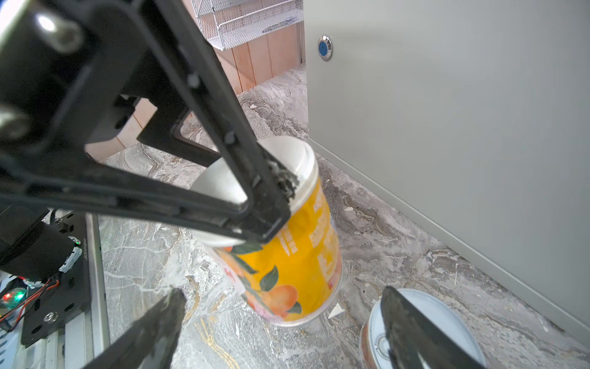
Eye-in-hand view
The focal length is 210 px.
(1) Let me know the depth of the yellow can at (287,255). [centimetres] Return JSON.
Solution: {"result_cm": 8.2}
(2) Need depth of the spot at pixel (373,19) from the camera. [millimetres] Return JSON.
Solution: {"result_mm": 204}
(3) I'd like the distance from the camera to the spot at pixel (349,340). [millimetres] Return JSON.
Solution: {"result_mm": 208}
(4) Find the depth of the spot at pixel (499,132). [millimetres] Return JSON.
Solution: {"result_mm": 164}
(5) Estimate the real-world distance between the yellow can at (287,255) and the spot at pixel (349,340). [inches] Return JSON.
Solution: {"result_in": 7.5}
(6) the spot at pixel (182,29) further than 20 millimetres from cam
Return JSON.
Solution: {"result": true}
